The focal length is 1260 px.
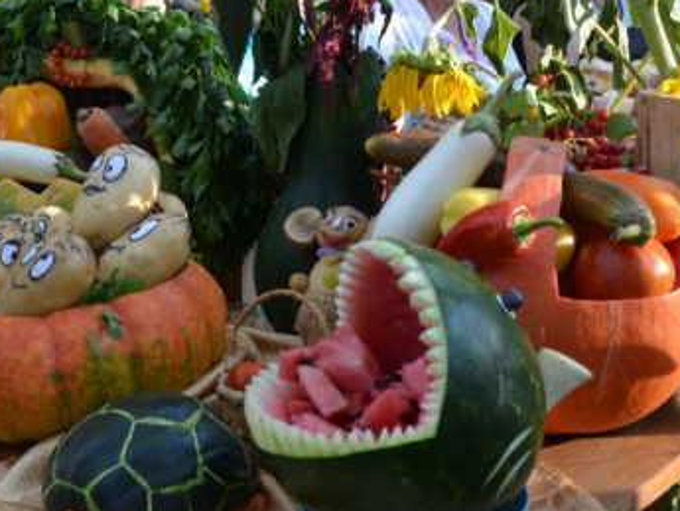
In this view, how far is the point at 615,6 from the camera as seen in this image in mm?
2069

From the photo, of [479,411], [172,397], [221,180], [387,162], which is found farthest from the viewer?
[221,180]

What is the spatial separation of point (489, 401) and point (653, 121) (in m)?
0.68

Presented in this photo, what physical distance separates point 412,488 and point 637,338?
457mm

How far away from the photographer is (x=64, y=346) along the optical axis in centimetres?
163

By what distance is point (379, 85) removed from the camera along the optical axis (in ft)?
6.82

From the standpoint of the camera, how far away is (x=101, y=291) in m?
1.70

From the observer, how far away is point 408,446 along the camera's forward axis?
4.15 ft

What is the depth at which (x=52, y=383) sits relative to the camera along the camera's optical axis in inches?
63.6

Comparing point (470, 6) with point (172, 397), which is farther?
point (470, 6)

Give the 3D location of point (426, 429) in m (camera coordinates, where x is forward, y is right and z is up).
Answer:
(1.26, 0.08, -0.17)

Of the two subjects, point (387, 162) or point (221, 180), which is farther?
point (221, 180)

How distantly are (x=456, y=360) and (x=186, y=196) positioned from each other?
3.31 feet

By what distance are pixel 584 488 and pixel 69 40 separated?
1.31 m

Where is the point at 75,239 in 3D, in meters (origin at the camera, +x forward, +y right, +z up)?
(1.68, -0.36, 0.02)

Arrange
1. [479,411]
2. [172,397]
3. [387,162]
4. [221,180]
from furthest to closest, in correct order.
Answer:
[221,180]
[387,162]
[172,397]
[479,411]

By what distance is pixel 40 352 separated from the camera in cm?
161

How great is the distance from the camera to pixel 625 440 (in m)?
1.70

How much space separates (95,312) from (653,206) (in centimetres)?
73

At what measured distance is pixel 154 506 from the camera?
55.4 inches

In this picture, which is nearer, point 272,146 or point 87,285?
point 87,285

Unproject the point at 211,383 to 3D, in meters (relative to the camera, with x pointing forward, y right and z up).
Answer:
(1.74, -0.18, -0.18)

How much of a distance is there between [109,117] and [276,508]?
0.97m
